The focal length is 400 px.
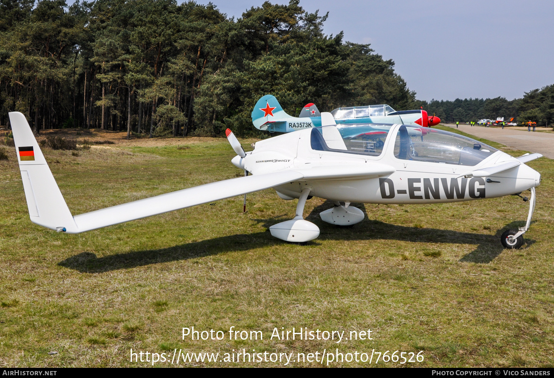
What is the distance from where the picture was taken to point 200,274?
5.93 metres

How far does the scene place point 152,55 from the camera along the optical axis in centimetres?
4828

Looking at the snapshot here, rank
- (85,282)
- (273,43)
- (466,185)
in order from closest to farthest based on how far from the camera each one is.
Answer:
(85,282) → (466,185) → (273,43)

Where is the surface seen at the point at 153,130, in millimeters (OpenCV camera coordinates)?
(-17398, -8263, 55907)

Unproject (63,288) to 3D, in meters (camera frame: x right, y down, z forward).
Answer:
(-2.88, 1.33, 5.33)

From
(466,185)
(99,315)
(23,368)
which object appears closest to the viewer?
(23,368)

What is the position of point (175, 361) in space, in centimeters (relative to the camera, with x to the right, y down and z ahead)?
(-94, 159, 367)

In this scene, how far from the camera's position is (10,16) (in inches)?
2003

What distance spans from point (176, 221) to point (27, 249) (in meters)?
3.09

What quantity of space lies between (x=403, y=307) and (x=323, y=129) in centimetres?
415

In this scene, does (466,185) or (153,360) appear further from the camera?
(466,185)

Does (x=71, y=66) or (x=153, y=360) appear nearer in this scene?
(x=153, y=360)

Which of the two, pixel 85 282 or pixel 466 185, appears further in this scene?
pixel 466 185

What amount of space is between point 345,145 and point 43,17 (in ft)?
170

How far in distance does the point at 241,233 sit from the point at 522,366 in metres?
5.76

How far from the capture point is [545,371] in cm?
342

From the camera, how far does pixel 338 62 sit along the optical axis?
48.6 m

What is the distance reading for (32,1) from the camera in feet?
177

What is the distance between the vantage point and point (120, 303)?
487cm

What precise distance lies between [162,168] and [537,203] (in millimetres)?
15178

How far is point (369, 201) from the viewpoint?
24.4ft

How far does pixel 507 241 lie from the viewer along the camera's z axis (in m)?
6.84

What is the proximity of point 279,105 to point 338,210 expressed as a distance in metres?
19.8
